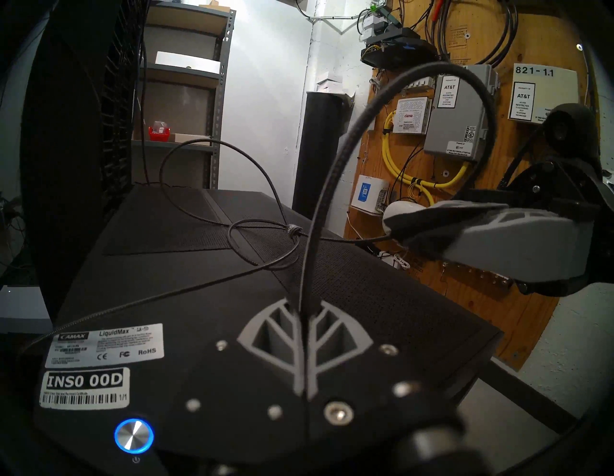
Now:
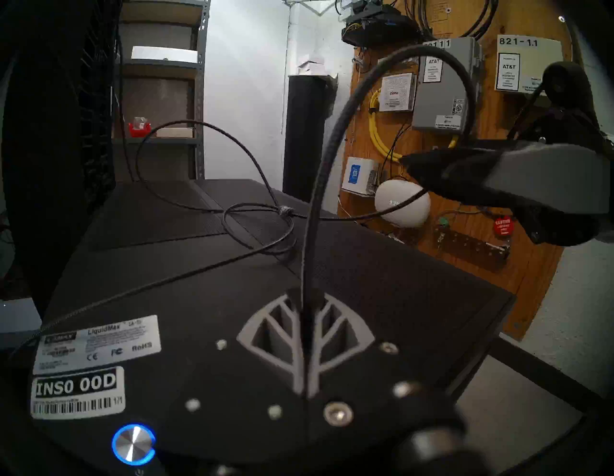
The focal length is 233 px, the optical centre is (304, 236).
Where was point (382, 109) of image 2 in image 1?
[396, 130]
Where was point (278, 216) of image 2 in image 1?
[285, 234]
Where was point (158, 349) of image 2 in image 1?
[162, 355]
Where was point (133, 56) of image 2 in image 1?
[157, 61]
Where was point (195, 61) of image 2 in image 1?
[217, 71]
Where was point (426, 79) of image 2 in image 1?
[441, 104]
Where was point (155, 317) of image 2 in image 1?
[160, 325]
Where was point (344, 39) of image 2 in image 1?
[362, 60]
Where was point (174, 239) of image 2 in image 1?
[183, 250]
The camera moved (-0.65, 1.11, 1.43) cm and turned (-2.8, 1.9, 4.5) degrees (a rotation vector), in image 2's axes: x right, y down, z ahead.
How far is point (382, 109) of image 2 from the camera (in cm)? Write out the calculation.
Match in image 1: (396, 130)
Lens distortion: too large to triangulate
Estimated depth ≈ 113.6 cm
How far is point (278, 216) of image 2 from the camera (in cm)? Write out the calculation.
Match in image 1: (285, 234)
Lens distortion: small
Without the rotation = (285, 234) rotated by (2.8, -1.9, -4.5) degrees = (277, 224)
Shift in y = 224 − 216 = 8 px, too small to triangulate
Estimated depth ≈ 33.7 cm
